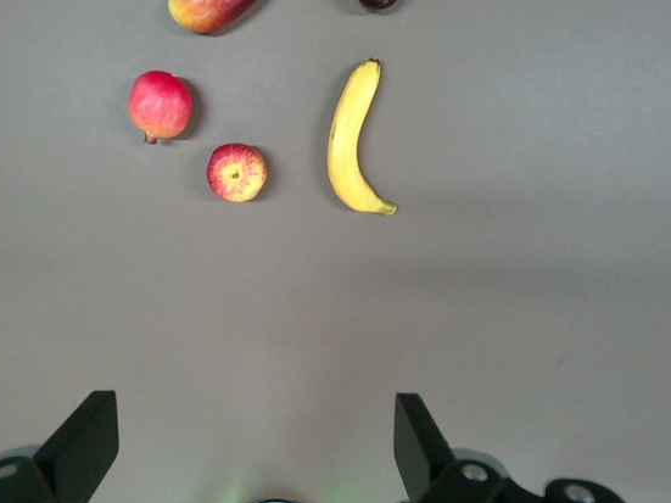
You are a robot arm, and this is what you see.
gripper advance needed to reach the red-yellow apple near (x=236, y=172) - 41.3 centimetres
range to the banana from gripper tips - 44.9 centimetres
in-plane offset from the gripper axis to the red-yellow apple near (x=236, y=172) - Left 4.8 centimetres / up 10.6 centimetres
